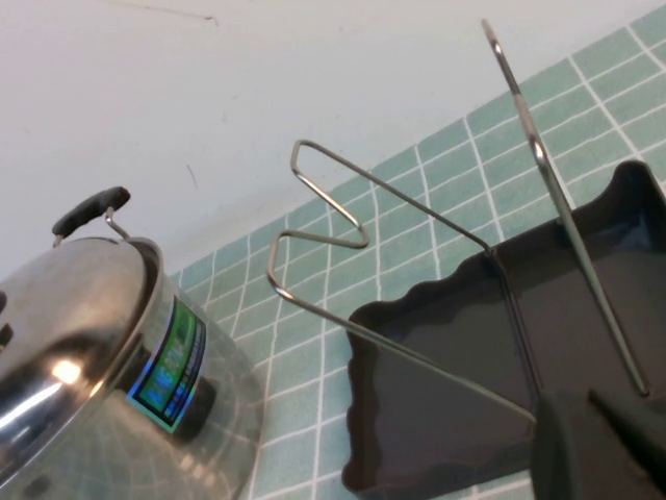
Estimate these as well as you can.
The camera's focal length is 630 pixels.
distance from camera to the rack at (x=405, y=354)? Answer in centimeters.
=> ~41.0cm.
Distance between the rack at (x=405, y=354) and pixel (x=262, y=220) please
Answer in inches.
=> ~12.4in.
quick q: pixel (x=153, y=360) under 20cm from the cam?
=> No.
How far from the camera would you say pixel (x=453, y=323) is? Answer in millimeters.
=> ~408mm.
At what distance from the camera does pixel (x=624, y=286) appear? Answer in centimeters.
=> ~35.5cm.
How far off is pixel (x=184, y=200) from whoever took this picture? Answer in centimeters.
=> ~66.9cm.
